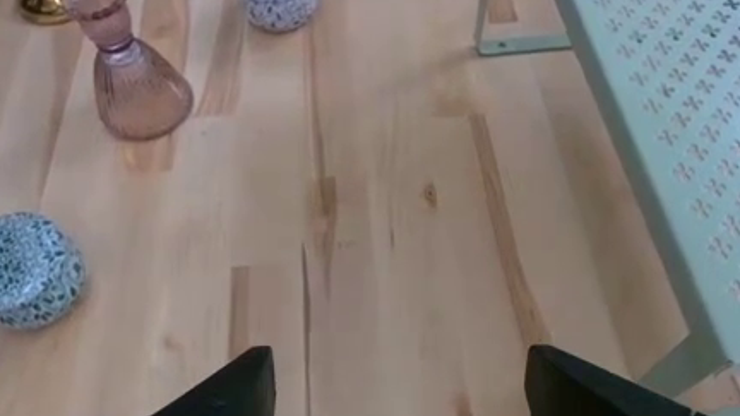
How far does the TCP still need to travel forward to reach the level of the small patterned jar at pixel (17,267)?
19 centimetres.
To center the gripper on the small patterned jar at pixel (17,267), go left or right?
Left.
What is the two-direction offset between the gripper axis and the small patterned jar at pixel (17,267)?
20 centimetres to the left, 4 centimetres down.
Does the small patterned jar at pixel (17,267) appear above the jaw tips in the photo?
Yes.
